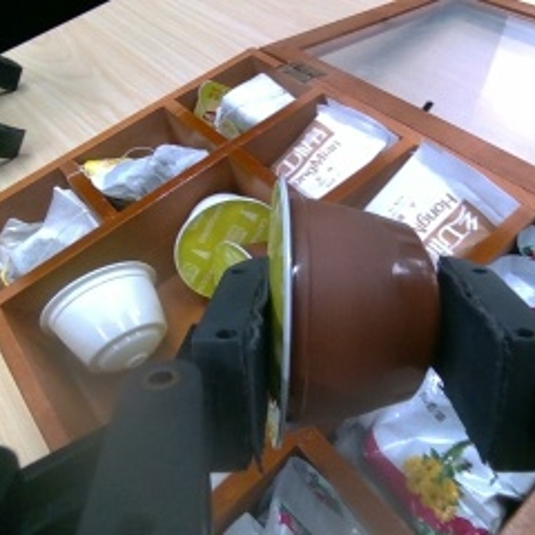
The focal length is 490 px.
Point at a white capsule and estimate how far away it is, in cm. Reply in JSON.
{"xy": [108, 313], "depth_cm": 20.2}
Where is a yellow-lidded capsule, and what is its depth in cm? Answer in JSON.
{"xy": [212, 237], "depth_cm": 22.2}
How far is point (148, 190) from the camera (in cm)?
24.0
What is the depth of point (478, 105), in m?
0.312
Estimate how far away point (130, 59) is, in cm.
43.4
